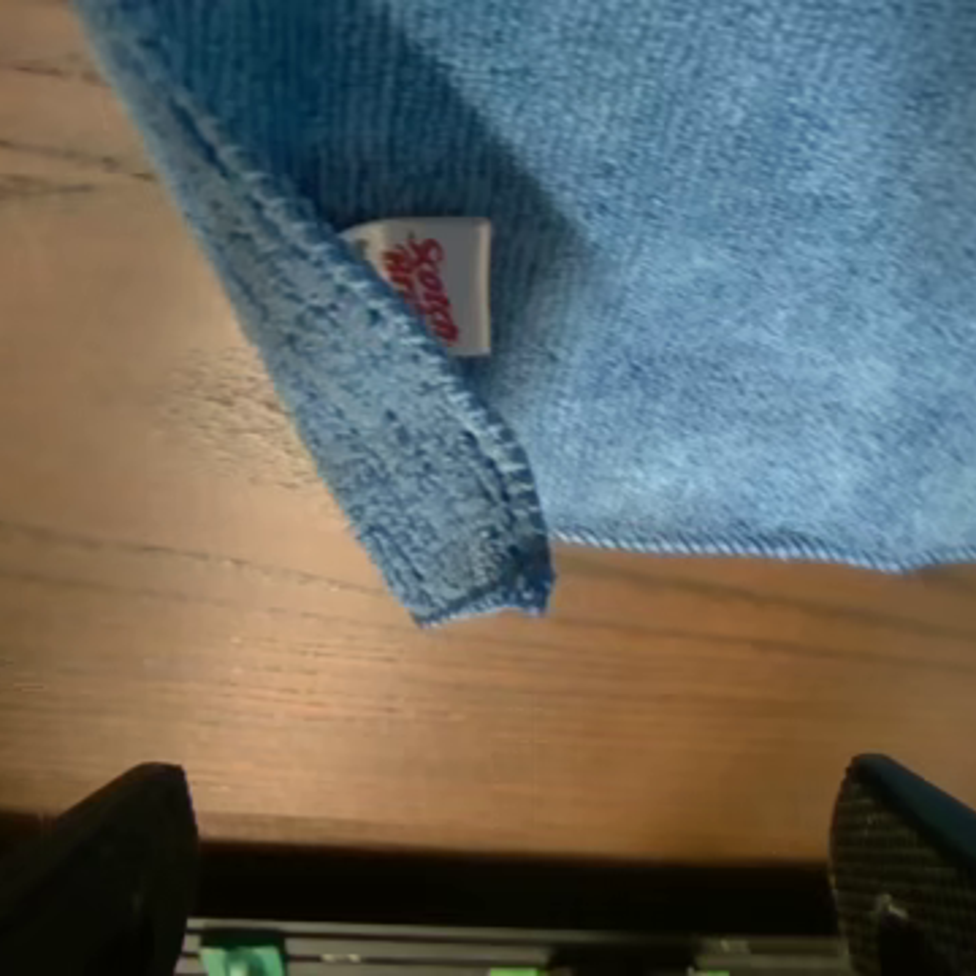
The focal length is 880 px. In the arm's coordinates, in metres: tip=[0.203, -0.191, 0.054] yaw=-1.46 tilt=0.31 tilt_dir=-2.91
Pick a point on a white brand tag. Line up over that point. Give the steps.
White brand tag: pixel (427, 253)
Going straight down, the gripper lands at: (478, 428)
Gap right in the picture ≈ -0.006 m
Gap up in the picture ≈ 0.033 m
Picture right, in the arm's axes = (cos(yaw), sin(yaw)) = (cos(-1.46), sin(-1.46)) = (0.111, -0.994)
Picture up, in the arm's axes = (-sin(yaw), cos(yaw)) = (0.994, 0.111)
Move = gap right · picture right + gap up · picture up = -0.006 · (0.111, -0.994) + 0.033 · (0.994, 0.111) = (0.032, 0.010) m
New position = tip + move = (0.203, -0.191) + (0.032, 0.010) = (0.235, -0.181) m
Distance to move = √(0.032² + 0.010²) = 0.034 m
Lined up already (within 0.02 m)? 0.034 ≥ 0.02, so no
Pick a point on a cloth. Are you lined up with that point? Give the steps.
Cloth: pixel (928, 245)
Going straight down, the gripper lands at: (478, 428)
Gap right in the picture ≈ 0.062 m
Gap up in the picture ≈ 0.031 m
Picture right, in the arm's axes = (cos(yaw), sin(yaw)) = (cos(-1.46), sin(-1.46)) = (0.111, -0.994)
Picture up, in the arm's axes = (-sin(yaw), cos(yaw)) = (0.994, 0.111)
Move = gap right · picture right + gap up · picture up = 0.062 · (0.111, -0.994) + 0.031 · (0.994, 0.111) = (0.038, -0.058) m
New position = tip + move = (0.203, -0.191) + (0.038, -0.058) = (0.241, -0.249) m
Distance to move = √(0.038² + (-0.058)²) = 0.069 m
Lined up (within 0.02 m)? 0.069 ≥ 0.02, so no
